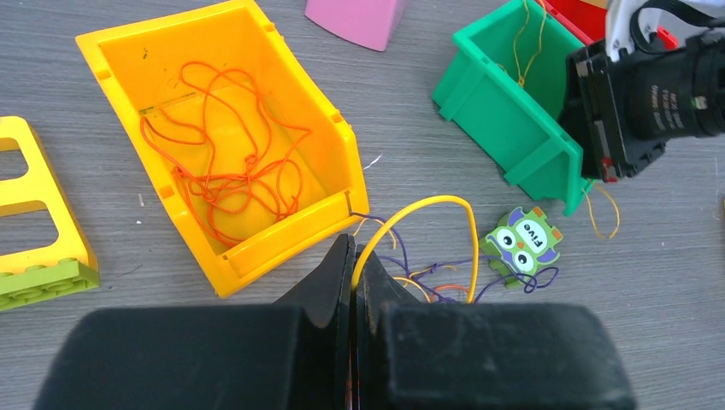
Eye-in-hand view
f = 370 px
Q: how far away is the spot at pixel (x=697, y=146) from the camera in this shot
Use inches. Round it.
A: Depth: 18 in.
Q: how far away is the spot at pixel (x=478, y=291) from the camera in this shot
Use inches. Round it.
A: Depth: 12 in.
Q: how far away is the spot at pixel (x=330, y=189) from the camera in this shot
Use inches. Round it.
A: Depth: 12 in.
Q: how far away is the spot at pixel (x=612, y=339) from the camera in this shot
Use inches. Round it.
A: Depth: 12 in.
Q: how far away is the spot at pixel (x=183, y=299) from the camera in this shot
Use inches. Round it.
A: Depth: 10 in.
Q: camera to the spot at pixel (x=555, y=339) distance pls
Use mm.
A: Roughly 32 mm.
